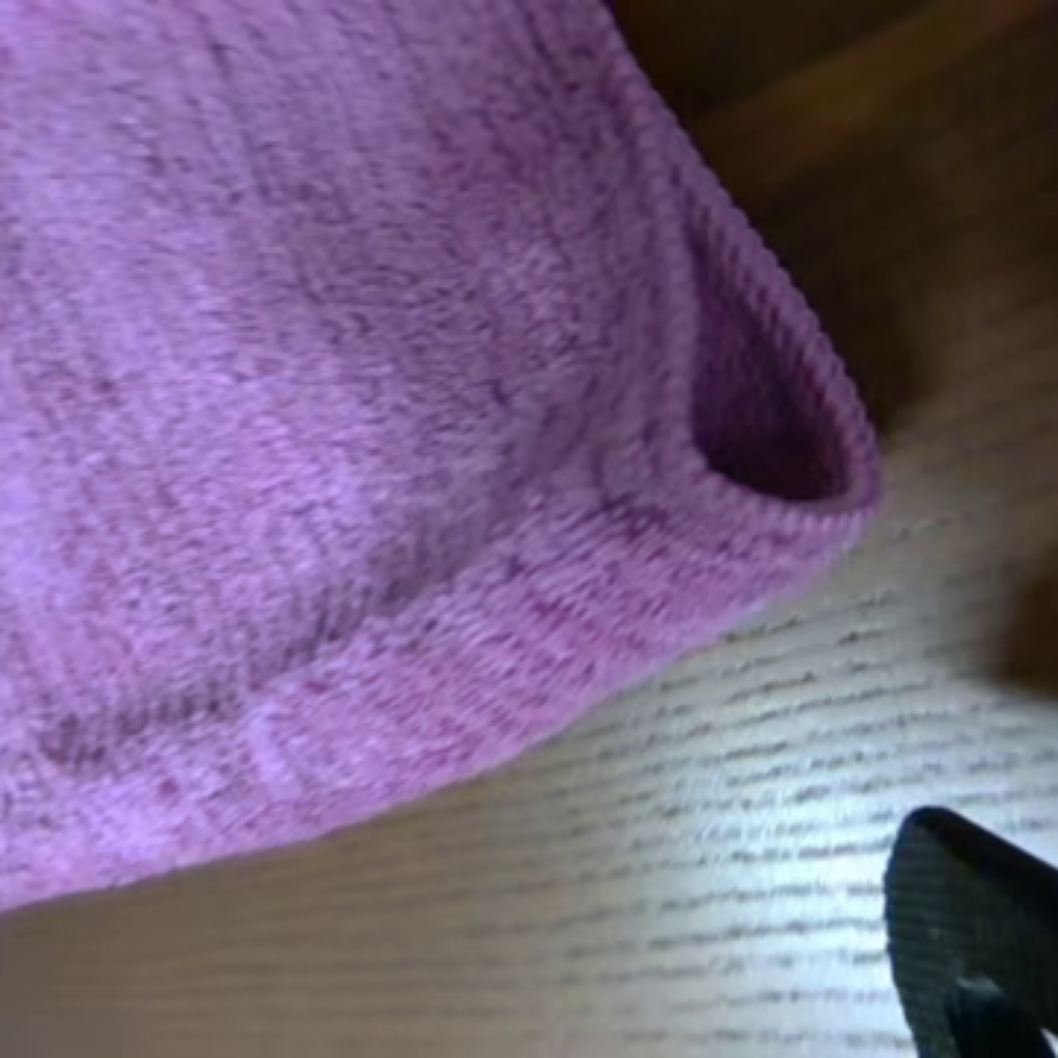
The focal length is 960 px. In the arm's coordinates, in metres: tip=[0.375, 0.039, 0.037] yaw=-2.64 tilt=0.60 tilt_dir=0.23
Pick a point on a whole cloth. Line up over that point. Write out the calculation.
Whole cloth: pixel (254, 415)
Where the gripper would land: (574, 727)
Error right in the image: about -0.059 m
Error up in the image: about 0.034 m
Image right, in the arm's axes = (cos(yaw), sin(yaw)) = (cos(-2.64), sin(-2.64)) = (-0.877, -0.481)
Image up, in the arm's axes = (-sin(yaw), cos(yaw)) = (0.481, -0.877)
Move = error right * image right + error up * image up = -0.059 * (-0.877, -0.481) + 0.034 * (0.481, -0.877) = (0.068, -0.001) m
Target = tip + move = (0.375, 0.039) + (0.068, -0.001) = (0.443, 0.038) m
Length of the move = sqrt(0.068^2 + (-0.001)^2) = 0.068 m
Already lined up (within 0.02 m)? 0.068 >= 0.02, so no
